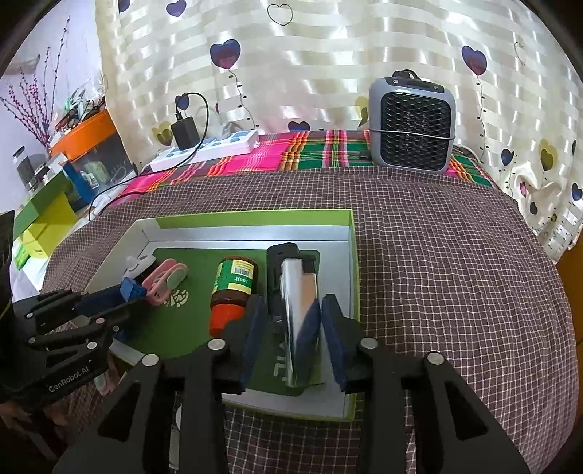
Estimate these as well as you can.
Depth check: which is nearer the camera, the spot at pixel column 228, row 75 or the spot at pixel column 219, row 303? The spot at pixel column 219, row 303
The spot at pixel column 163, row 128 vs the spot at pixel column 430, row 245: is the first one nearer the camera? No
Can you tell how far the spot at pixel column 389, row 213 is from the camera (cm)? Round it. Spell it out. Twenty-two centimetres
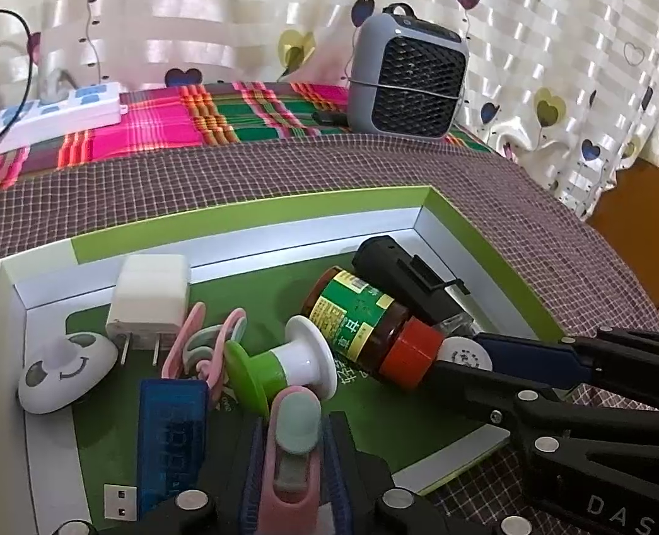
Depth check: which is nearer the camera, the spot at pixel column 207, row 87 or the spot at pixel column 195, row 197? The spot at pixel column 195, row 197
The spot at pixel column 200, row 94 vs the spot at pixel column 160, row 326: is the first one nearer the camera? No
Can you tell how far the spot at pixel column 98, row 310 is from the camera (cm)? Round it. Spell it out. Sixteen centimetres
